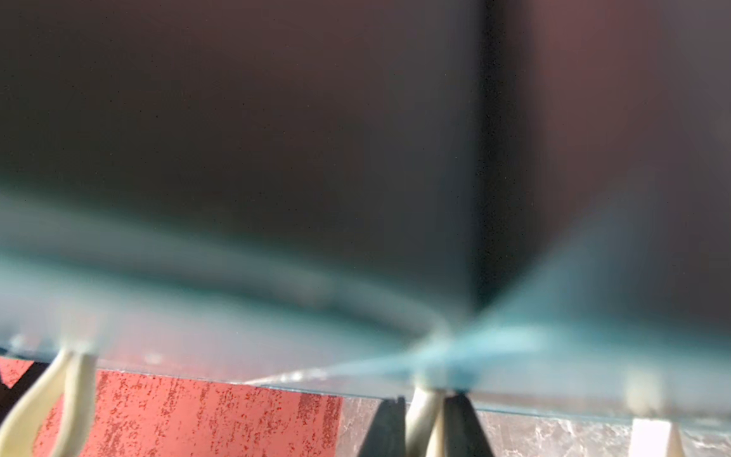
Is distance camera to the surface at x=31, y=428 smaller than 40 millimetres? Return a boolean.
False
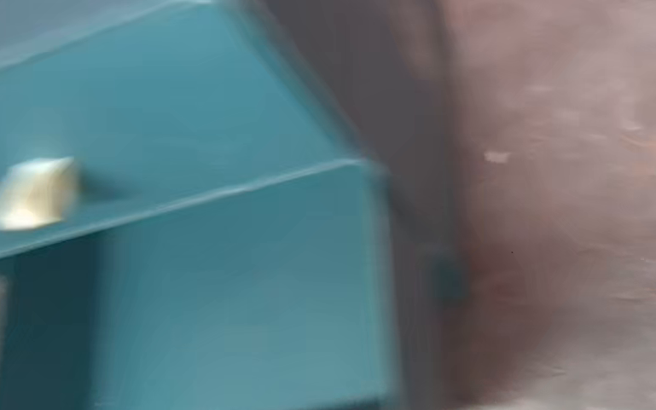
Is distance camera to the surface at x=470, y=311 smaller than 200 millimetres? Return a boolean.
False
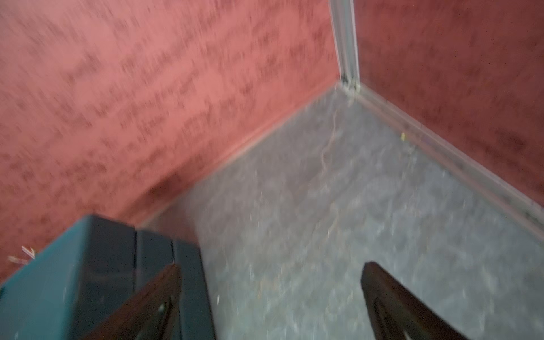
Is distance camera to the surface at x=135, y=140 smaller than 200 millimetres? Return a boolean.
False
